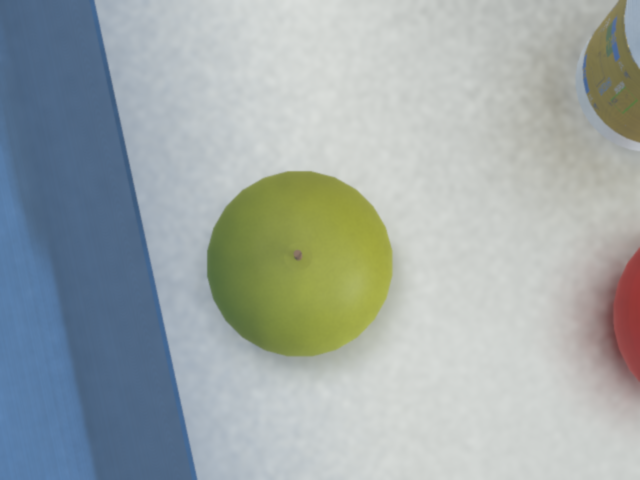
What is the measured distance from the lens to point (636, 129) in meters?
0.483

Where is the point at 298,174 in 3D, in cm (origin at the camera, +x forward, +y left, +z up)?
(47.3, 0.7, 2.1)

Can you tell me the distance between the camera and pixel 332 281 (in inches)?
17.90

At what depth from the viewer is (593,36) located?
49.4 cm

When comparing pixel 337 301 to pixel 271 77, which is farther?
pixel 271 77

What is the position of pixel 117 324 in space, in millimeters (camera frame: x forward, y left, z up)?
(672, 94, -39)

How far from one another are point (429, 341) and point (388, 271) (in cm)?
4.7

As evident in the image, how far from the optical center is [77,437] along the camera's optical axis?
1.649ft

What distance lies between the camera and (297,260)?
17.85 inches

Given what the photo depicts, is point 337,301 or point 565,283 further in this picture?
point 565,283

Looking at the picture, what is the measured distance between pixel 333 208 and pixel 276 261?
0.083 feet

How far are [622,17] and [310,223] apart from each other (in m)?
0.114

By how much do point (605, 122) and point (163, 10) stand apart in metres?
0.162

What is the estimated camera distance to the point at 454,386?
506 millimetres

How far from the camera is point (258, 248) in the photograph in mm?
456

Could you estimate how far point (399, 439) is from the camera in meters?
0.505

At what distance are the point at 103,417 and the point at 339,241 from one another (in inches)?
6.35

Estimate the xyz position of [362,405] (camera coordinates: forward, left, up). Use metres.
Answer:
(0.506, -0.015, -0.058)

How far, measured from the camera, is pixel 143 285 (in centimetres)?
81.8

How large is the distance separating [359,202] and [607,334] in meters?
0.106
